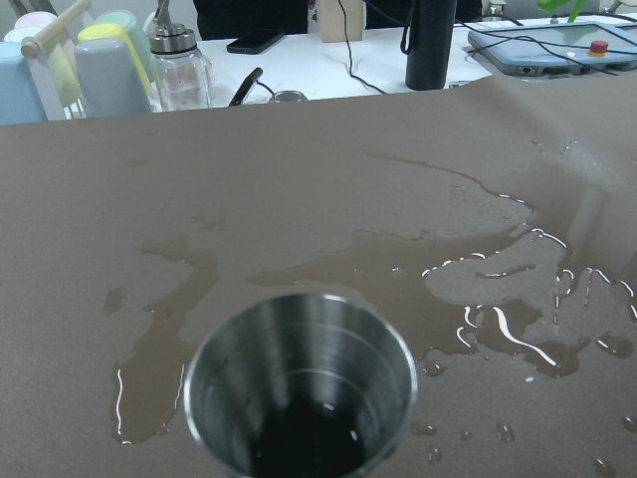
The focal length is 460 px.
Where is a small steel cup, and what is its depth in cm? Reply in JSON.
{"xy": [302, 387], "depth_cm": 12.6}
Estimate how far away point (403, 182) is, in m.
0.38
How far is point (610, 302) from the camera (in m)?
0.27
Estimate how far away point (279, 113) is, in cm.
49.1
